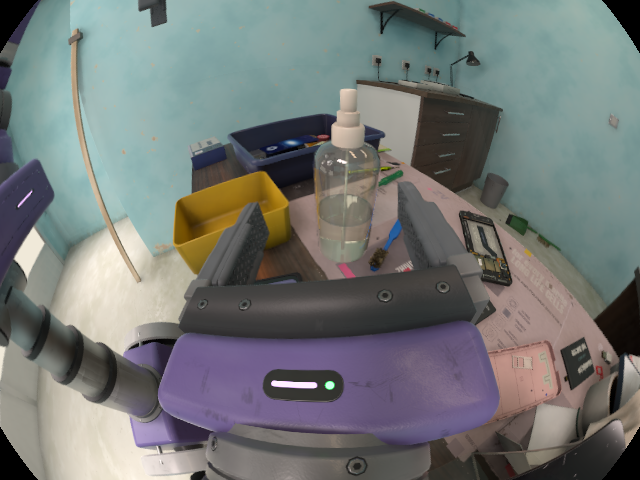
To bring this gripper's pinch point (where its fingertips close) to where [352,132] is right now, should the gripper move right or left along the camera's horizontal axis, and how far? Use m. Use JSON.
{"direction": "right", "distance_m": 0.022}

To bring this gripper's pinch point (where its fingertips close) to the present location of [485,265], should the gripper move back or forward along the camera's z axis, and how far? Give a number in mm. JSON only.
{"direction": "forward", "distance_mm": 97}

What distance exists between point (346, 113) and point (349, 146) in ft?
0.099

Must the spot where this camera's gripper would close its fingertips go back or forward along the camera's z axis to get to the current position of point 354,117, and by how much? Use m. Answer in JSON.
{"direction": "forward", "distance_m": 0.020}

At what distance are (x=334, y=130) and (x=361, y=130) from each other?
2.4 centimetres

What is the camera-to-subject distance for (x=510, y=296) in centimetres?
21.5

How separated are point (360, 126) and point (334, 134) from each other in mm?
25

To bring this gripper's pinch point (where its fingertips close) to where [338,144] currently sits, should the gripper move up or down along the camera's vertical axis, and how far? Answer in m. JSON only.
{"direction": "up", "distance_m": 0.064}

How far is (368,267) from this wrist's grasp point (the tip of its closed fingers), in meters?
0.137

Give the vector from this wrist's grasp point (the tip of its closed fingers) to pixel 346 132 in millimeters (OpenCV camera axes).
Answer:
(17, -72, 25)

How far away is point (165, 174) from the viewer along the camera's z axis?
1.062m

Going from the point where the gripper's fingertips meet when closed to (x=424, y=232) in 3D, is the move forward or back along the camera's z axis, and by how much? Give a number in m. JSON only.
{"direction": "back", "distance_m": 0.058}

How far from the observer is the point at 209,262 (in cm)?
10.4

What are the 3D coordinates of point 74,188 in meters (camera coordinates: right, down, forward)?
(-2.450, -0.514, 1.201)

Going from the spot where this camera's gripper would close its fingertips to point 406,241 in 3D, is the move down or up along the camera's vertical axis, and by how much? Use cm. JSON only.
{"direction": "down", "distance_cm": 2.3}

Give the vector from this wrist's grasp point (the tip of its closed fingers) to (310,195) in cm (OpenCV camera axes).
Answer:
(-2.3, -5.6, 23.4)

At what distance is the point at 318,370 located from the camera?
0.045m

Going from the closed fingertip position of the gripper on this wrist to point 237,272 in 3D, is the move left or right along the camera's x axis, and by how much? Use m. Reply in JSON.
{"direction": "left", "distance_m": 0.050}

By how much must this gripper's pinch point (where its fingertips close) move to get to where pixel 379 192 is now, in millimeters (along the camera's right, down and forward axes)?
(102, -65, 238)

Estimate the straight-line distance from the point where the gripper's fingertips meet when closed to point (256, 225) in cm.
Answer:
5.0
